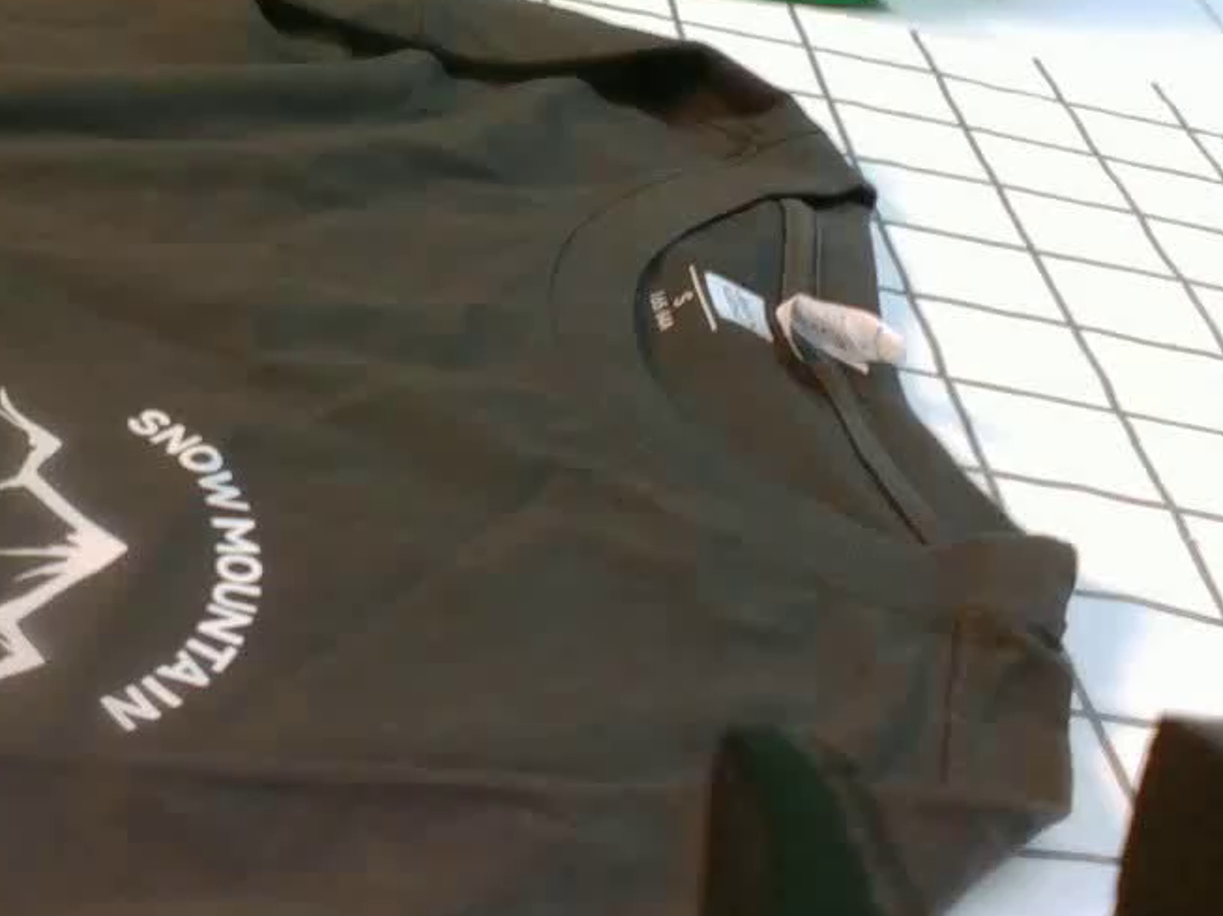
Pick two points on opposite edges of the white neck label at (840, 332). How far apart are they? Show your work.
Real size ≈ 3.4 cm
Opposite edges: (777, 308), (903, 357)
Size in pixels = sqrt((903 - 777)^2 + (357 - 308)^2) = 135 px
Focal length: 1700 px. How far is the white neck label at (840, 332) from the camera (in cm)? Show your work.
Distance from the camera = focal length * real size / size in pixels = 1700 * 3.4 / 135 = 42.8 cm
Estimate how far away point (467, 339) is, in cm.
41.5
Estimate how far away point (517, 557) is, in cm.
35.5
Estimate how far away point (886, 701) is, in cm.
34.1
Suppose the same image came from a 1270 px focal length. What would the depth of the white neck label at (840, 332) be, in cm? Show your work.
Distance from the camera = focal length * real size / size in pixels = 1270 * 3.4 / 135 = 32.0 cm
